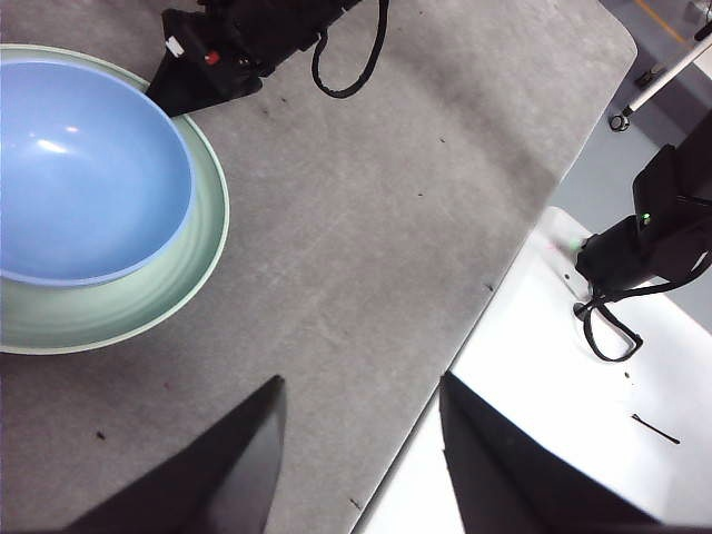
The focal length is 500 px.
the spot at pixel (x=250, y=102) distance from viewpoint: 0.427 m
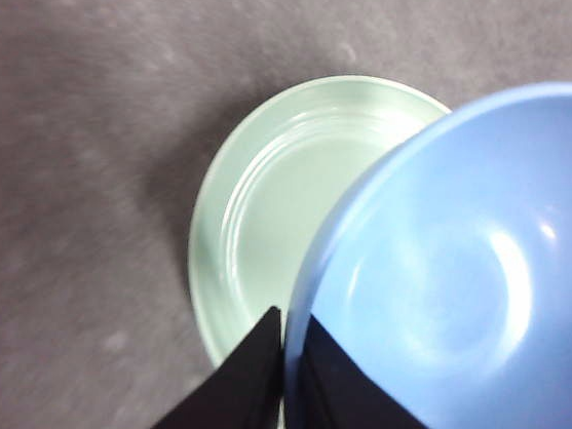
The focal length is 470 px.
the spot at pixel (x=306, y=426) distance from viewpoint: 0.101 m
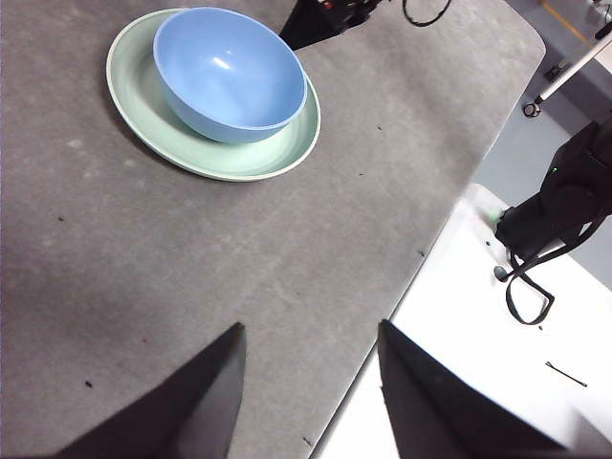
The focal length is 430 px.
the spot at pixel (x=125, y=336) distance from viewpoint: 0.306 m
